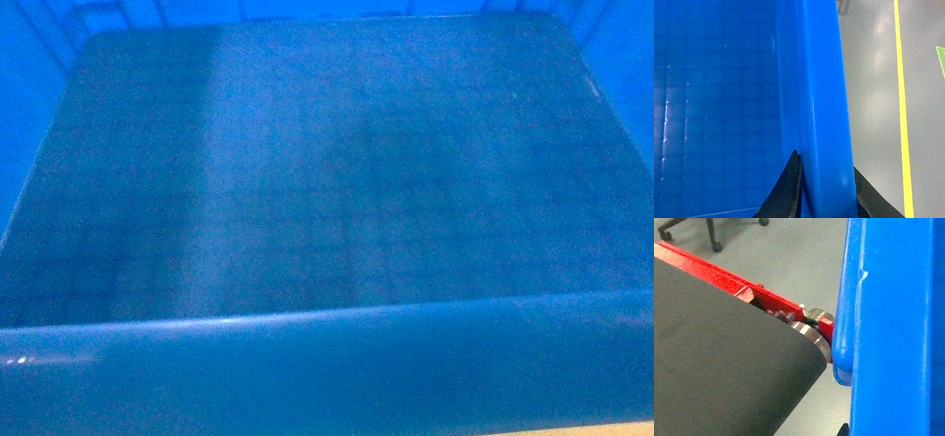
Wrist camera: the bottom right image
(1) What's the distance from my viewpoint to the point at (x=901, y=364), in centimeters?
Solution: 6.1
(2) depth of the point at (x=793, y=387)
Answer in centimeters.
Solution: 40.6
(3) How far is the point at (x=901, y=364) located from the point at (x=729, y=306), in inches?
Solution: 17.8
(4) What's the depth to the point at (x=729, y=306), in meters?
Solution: 0.495
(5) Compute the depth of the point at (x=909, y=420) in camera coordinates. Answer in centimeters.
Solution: 5.8
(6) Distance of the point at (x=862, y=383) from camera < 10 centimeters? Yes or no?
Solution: Yes.
